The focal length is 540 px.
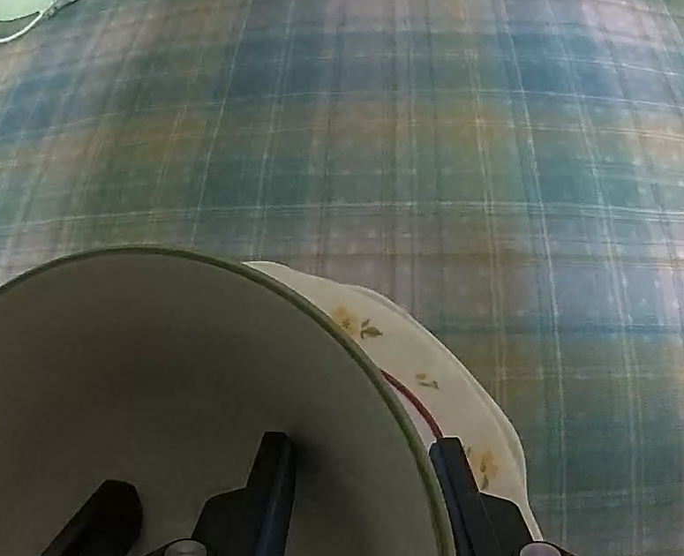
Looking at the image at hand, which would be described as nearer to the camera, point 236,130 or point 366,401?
point 366,401

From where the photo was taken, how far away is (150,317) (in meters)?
0.116

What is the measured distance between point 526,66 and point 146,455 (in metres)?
0.267

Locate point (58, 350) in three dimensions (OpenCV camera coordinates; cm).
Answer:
(-6.8, 1.7, 11.7)

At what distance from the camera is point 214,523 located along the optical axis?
0.084m

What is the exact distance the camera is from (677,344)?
0.658ft

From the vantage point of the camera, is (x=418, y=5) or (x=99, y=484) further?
(x=418, y=5)

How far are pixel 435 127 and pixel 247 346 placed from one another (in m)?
0.188

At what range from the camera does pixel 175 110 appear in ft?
0.951

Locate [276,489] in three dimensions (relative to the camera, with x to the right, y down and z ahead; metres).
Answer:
(-0.012, 0.039, 0.094)

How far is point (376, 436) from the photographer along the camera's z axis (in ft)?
0.287

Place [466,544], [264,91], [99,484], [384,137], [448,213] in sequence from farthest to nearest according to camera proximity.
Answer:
[264,91], [384,137], [448,213], [99,484], [466,544]

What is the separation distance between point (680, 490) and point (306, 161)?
0.225 m

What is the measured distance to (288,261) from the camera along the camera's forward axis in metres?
0.238

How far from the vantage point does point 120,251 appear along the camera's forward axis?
108 millimetres

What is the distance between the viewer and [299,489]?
0.116 metres

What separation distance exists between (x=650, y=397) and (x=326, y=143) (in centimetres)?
19.0

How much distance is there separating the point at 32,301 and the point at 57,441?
4.1 centimetres

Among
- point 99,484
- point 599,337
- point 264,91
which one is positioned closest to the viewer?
point 99,484

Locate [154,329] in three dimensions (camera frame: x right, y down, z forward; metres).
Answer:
(-0.043, 0.011, 0.118)

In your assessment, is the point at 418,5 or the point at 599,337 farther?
the point at 418,5

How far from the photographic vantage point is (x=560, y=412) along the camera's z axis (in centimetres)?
19.6

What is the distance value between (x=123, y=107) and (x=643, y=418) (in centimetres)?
31.9
